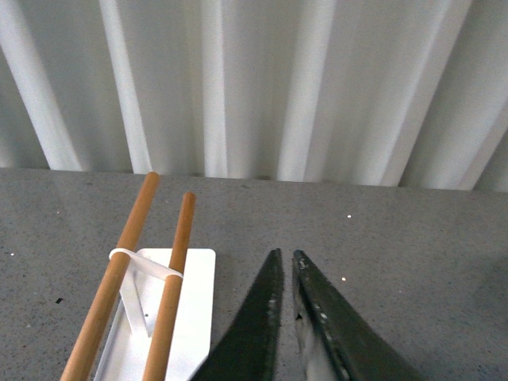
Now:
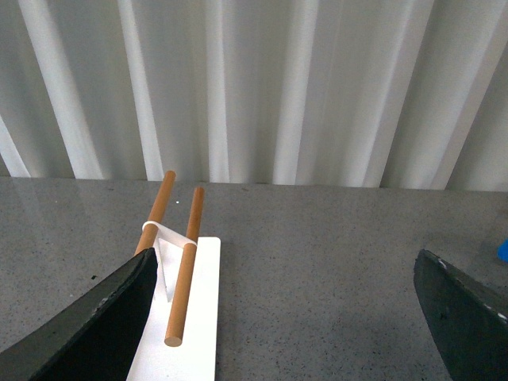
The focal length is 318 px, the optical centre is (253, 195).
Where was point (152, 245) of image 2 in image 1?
[120, 285]
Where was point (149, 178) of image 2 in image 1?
[135, 171]
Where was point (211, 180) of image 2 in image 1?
[206, 174]
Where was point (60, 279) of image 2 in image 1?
[17, 303]
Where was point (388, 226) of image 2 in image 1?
[412, 236]
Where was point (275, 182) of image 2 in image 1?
[280, 177]
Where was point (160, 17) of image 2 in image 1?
out of view
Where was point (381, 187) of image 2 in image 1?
[401, 186]
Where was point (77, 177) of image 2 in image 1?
[51, 168]
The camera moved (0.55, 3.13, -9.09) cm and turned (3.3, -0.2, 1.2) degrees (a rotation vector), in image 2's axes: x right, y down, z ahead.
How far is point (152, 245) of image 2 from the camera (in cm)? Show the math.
In image 1: (120, 285)
Lens distortion: small
Corrected for the turn = (120, 285) rotated by (-3.3, 0.2, -1.2) degrees = (121, 308)
Shift in y = 308 − 245 = 63 px
Pixels from centre = 308 − 195 = 113 px
Depth = (focal length × move down − pixels from centre × move ahead) ÷ shift = (318 × 3.13 − 113 × (-9.09)) ÷ 63 = (995.34 − (-1027.17)) ÷ 63 = 2022.51 ÷ 63 = 32.1 cm
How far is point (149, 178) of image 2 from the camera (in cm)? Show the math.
In image 1: (135, 171)
Lens distortion: small
Corrected for the turn = (135, 171) rotated by (-3.3, 0.2, -1.2) degrees = (136, 192)
Shift in y = 192 − 178 = 14 px
Pixels from centre = 192 − 195 = -3 px
Depth = (focal length × move down − pixels from centre × move ahead) ÷ shift = (318 × 3.13 − (-3) × (-9.09)) ÷ 14 = (995.34 − 27.27) ÷ 14 = 968.07 ÷ 14 = 69.1 cm
